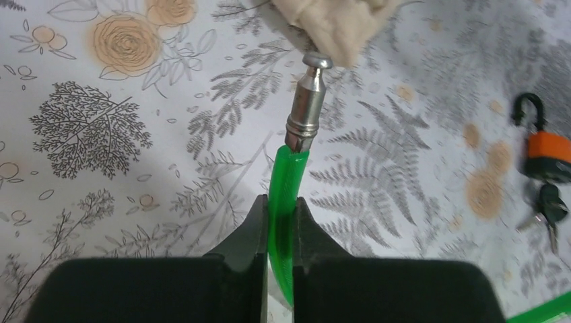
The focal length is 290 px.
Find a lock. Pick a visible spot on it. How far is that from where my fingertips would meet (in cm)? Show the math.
Where the fingertips would meet: pixel (282, 201), depth: about 14.9 cm
Lock: pixel (548, 158), depth: about 26.7 cm
Forward = object depth - fingertip depth = 26.7 - 14.9 = 11.8 cm
Right of the fingertips: about 24.6 cm
Down from the fingertips: about -2.4 cm
Straight-line distance = sqrt(forward^2 + right^2 + down^2) = sqrt(11.8^2 + 24.6^2 + (-2.4)^2) = 27.4 cm
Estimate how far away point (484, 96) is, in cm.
27.6
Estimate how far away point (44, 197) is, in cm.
16.3
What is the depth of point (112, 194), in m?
0.17
